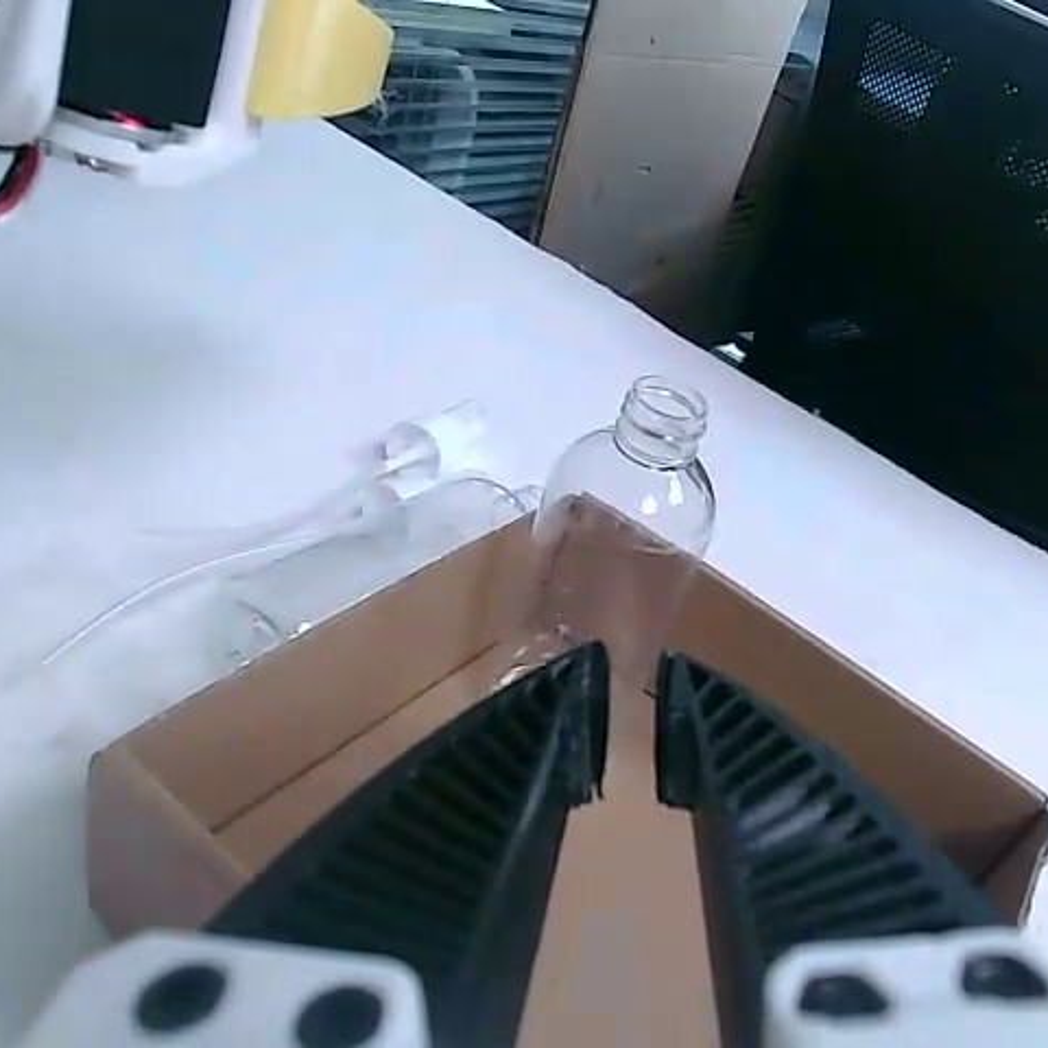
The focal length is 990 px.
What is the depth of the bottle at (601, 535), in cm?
23.0
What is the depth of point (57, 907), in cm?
21.2
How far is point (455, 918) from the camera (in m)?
0.085
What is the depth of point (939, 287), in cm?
56.4
